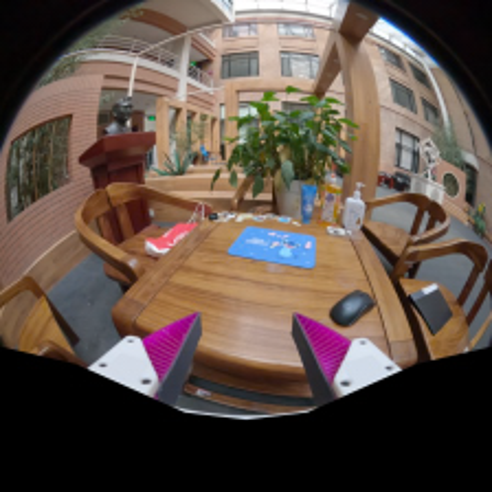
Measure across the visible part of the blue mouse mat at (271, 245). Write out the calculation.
Actual span ≈ 25.5 cm
Endpoints: (237, 240), (315, 252)
Apparent span = √((315 − 237)² + (252 − 240)²) = 79 px
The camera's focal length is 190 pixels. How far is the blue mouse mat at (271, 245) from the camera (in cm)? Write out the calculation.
Depth = focal length × actual span ÷ apparent span = 190 × 25.5 ÷ 79 = 61.3 cm
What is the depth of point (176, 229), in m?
1.01
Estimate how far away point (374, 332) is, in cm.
29.8
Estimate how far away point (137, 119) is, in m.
4.71
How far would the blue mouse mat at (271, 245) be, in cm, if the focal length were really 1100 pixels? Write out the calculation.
Depth = focal length × actual span ÷ apparent span = 1100 × 25.5 ÷ 79 = 355.1 cm
